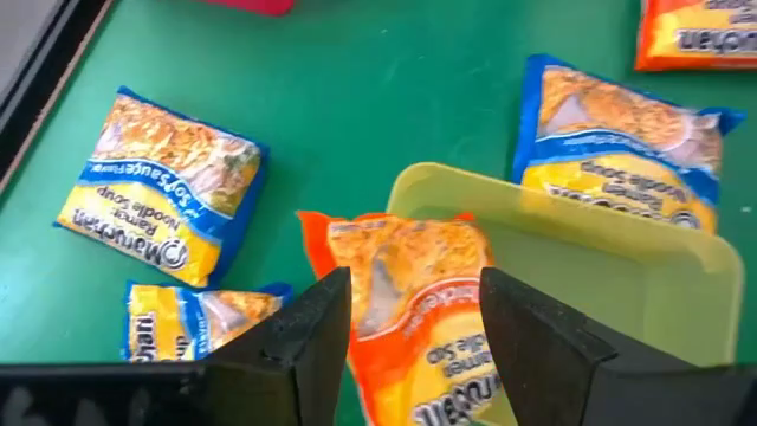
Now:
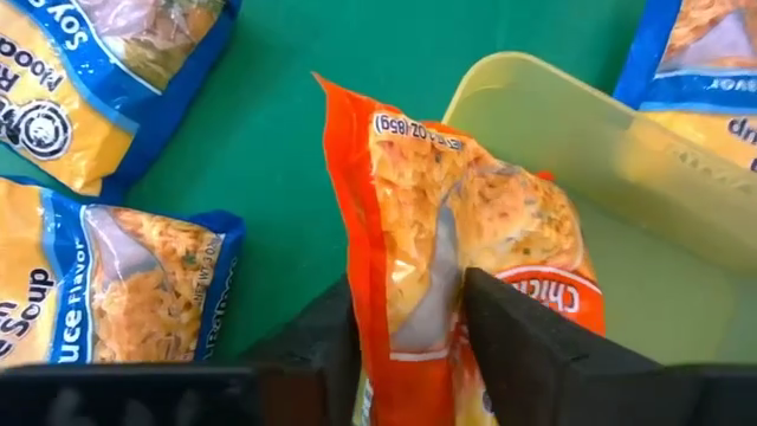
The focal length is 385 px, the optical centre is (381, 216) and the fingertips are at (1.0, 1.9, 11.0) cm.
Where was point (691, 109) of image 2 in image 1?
[557, 160]
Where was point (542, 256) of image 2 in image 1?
[453, 271]
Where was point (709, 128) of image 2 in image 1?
[569, 170]
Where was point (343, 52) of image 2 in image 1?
[337, 168]
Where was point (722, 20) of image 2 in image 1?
[565, 101]
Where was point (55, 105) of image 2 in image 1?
[177, 238]
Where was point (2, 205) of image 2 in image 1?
[157, 302]
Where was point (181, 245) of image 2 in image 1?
[258, 307]
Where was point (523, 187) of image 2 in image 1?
[432, 234]
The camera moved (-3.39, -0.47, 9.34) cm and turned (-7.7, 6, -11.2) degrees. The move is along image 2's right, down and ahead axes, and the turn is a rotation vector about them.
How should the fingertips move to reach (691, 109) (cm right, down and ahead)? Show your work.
Match in image 1: (557, 160)
Lens distortion: small
Without the rotation = (557, 160) rotated by (7.7, -6, 11.2) degrees = (526, 141)
Parallax in x = 526 − 691 = -165 px
Pixels from centre = 526 − 381 = 145 px
Depth = (focal length × move right − pixels from centre × move ahead) ÷ parallax = (385 × (-3.39) − 145 × 9.34) ÷ (-165) = (-1305.15 − 1354.3) ÷ (-165) = -2659.45 ÷ (-165) = 16.1 cm
Right of the camera ≈ 13.2 cm
Down from the camera ≈ -4.6 cm
Offset = (right, down, depth) − fingertips = (13.2, -4.6, 16.1) − (1.0, 1.9, 11.0) = (12.2, -6.5, 5.1) cm
Between the fingers? no
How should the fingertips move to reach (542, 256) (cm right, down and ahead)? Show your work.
Match in image 1: (453, 271)
Lens distortion: small
Without the rotation = (453, 271) rotated by (7.7, -6, 11.2) degrees = (405, 228)
Parallax in x = 405 − 542 = -137 px
Pixels from centre = 405 − 381 = 24 px
Depth = (focal length × move right − pixels from centre × move ahead) ÷ parallax = (385 × (-3.39) − 24 × 9.34) ÷ (-137) = (-1305.15 − 224.16) ÷ (-137) = -1529.31 ÷ (-137) = 11.2 cm
Right of the camera = (x − centre x) × depth ÷ focal length = (542 − 381) × 11.2 ÷ 385 = 4.7 cm
Down from the camera = (y − centre y) × depth ÷ focal length = (256 − 216) × 11.2 ÷ 385 = 1.2 cm
Offset = (right, down, depth) − fingertips = (4.7, 1.2, 11.2) − (1.0, 1.9, 11.0) = (3.7, -0.7, 0.2) cm
Between the fingers? maybe
